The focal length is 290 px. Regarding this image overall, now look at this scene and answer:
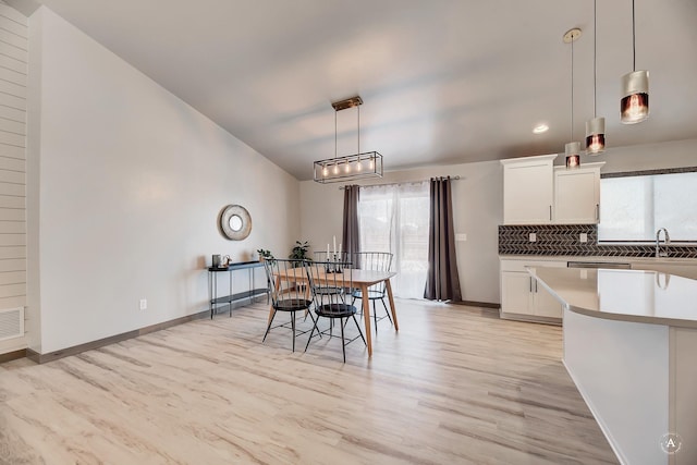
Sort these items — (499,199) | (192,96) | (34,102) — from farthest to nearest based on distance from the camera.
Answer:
(499,199)
(192,96)
(34,102)

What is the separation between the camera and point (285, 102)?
362 centimetres

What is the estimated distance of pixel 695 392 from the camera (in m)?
1.13

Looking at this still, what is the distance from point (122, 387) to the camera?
2.25 m

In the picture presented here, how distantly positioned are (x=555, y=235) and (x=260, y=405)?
14.1 feet

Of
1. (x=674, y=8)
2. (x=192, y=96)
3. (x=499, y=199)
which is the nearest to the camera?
(x=674, y=8)

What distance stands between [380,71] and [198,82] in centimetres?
216

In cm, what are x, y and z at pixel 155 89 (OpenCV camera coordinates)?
(-236, -174, 353)

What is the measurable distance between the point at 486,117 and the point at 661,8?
5.07ft

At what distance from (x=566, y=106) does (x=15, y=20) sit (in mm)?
5596

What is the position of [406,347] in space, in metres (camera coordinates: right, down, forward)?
(0.60, 1.20, 3.00)

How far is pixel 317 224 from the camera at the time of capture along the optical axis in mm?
6109

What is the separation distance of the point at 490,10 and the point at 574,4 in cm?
59

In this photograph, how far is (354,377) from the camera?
241 centimetres

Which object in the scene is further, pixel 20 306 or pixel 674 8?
pixel 20 306

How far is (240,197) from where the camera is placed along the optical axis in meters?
4.79

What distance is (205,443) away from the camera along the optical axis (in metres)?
1.65

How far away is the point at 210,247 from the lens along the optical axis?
13.9 feet

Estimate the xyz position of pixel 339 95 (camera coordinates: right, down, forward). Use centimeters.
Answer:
(-11, -159, 336)

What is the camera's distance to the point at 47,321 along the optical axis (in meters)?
2.69

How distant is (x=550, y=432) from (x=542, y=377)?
2.47ft

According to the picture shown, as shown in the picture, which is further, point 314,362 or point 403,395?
point 314,362

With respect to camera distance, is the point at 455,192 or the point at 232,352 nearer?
the point at 232,352
